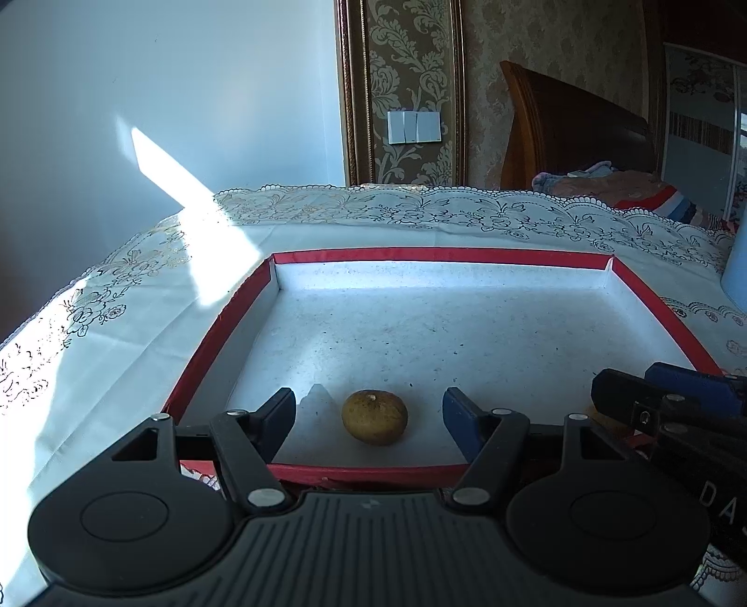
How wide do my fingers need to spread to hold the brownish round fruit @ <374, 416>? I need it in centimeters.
3 cm.

